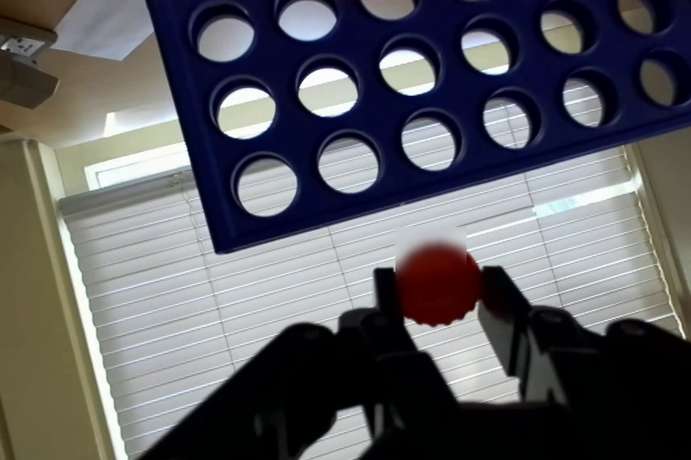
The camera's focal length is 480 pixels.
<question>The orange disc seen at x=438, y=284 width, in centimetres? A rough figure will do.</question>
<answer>Around 3 centimetres.</answer>
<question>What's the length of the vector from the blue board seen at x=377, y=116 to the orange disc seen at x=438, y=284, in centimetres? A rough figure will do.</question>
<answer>Around 8 centimetres.</answer>
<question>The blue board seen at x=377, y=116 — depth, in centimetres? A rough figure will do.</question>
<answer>Around 19 centimetres.</answer>
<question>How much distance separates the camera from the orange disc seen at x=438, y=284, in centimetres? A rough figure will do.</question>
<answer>Around 15 centimetres.</answer>
